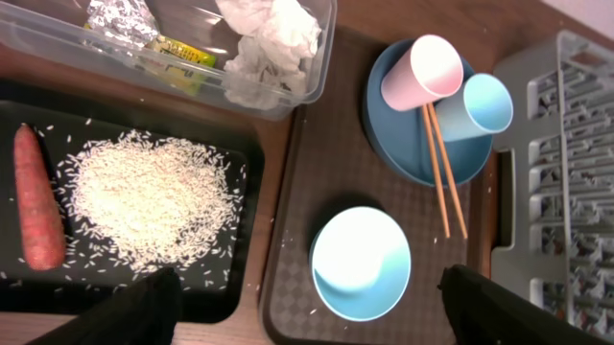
**Could you check if the blue plate near 393,127 is to the left or right of the black tray near 33,105 in this image?**
right

**For avoiding the pale blue-white bowl near 361,257, which lateral direction is correct for the gripper?**
left

**So in this shot, is the black tray near 33,105 right or left of the brown serving tray near 338,178?**
left

**Considering only the image's vertical axis, to reach the pale blue-white bowl near 361,257, which way does the black tray near 33,105 need to move?**
down

